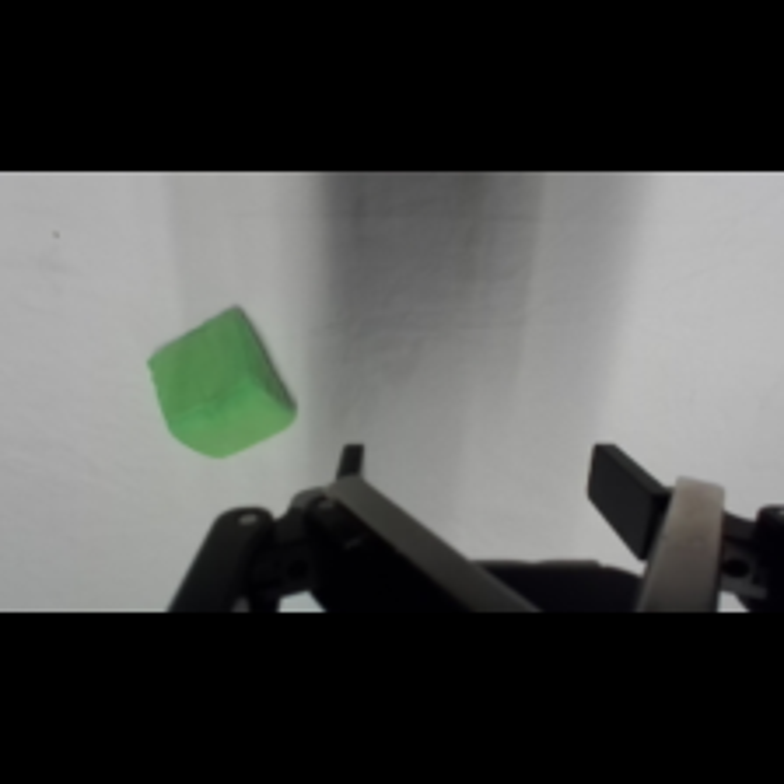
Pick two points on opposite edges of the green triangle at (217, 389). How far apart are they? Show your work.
Physical span ≈ 9.3 cm
Edge pixels: (188, 335), (248, 445)
Apparent span = √((248 − 188)² + (445 − 335)²) = 125 px
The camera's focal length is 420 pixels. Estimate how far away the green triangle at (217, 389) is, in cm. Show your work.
Depth = focal length × physical span ÷ apparent span = 420 × 9.3 ÷ 125 = 31.2 cm
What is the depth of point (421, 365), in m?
0.35
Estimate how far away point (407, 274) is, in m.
0.33
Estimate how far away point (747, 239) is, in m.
0.34
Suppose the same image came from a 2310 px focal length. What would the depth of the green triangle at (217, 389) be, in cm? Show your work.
Depth = focal length × physical span ÷ apparent span = 2310 × 9.3 ÷ 125 = 171.9 cm
